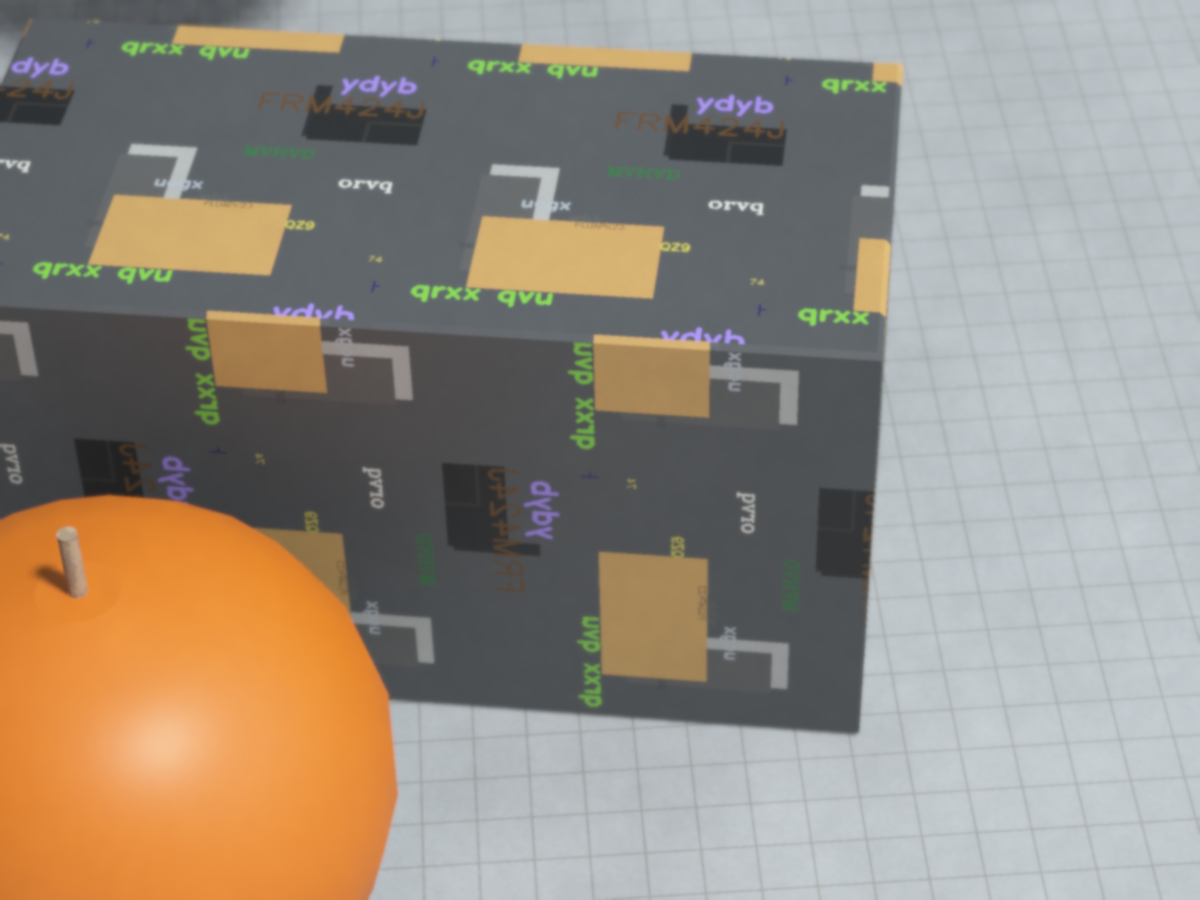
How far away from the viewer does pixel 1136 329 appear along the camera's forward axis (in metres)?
0.515

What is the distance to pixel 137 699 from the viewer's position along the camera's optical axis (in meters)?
0.365

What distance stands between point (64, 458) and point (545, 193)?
0.258 ft

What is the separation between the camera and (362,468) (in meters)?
0.421

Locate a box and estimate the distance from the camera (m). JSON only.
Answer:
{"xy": [474, 343], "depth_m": 0.402}

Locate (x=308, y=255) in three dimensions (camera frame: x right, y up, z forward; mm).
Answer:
(-40, 27, 413)

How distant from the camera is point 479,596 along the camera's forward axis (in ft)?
1.430

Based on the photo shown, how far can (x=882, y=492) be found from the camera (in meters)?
0.486

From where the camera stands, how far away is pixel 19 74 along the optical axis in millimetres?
446

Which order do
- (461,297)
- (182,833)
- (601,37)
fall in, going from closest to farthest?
(182,833), (461,297), (601,37)

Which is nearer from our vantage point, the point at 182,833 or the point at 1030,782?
the point at 182,833

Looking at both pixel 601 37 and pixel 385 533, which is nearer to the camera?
pixel 385 533

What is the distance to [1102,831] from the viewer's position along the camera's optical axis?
0.433m

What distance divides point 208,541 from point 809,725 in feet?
0.348

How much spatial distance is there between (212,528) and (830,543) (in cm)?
8.9

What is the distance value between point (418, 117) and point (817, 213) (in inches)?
2.44

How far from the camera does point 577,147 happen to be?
0.431 meters

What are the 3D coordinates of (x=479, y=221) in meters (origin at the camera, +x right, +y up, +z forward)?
(-0.017, 0.032, 0.418)
